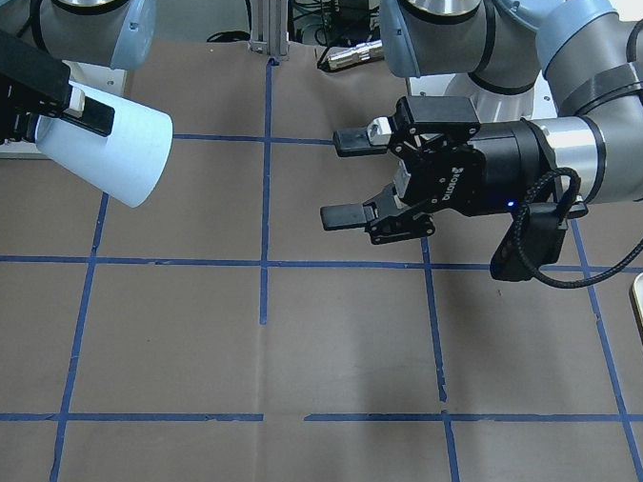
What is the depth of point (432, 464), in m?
0.83
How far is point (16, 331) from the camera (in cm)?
90.2
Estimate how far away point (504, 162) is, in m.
0.52
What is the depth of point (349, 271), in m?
0.97
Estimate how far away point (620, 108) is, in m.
0.55
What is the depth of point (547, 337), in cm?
93.6
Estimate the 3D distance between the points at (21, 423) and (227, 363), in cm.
26.7
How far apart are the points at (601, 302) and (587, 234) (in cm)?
12.3
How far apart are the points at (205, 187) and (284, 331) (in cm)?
28.5
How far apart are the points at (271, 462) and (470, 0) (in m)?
0.66
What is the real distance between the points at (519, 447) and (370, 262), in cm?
33.5
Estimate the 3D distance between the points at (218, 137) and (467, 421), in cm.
60.4
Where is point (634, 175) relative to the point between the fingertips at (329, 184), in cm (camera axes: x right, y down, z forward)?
25.2, -1.0, 1.3
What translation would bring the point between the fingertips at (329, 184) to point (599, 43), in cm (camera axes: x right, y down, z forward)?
23.6, -13.1, 4.4
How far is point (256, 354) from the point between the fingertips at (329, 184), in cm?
40.6
